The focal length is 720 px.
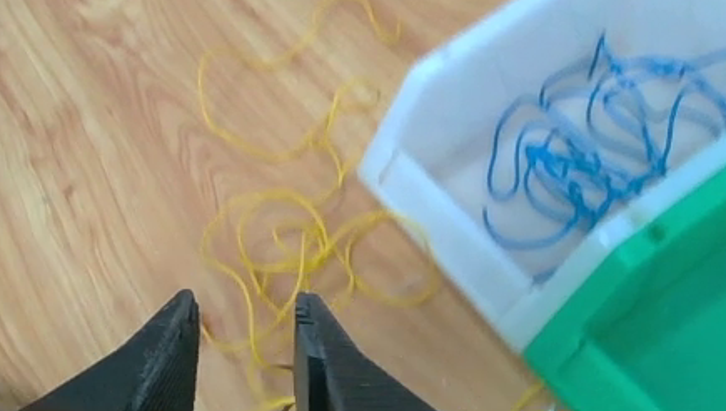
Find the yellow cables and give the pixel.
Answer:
(286,233)

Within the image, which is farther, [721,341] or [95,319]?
[95,319]

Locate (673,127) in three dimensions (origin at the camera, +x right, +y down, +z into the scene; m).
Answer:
(0.153, -0.038, 0.378)

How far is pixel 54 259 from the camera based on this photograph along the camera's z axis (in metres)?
0.40

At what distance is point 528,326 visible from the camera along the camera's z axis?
1.019ft

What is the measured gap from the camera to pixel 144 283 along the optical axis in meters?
0.39

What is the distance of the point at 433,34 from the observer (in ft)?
1.47

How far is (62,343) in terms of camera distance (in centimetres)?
37.2

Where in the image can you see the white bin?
(421,97)

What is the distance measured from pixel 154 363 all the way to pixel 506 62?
0.30m

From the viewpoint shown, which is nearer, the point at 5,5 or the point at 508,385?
the point at 508,385

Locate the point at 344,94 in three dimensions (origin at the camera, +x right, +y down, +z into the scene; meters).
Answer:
(-0.012, -0.066, 0.433)

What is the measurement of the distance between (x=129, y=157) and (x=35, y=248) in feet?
0.26

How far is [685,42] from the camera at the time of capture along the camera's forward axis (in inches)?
14.66

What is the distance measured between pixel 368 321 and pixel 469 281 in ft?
0.20

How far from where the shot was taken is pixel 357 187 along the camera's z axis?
0.40 meters

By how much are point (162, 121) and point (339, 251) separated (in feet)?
0.49

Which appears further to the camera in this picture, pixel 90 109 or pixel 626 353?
pixel 90 109

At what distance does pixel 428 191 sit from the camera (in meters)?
0.34
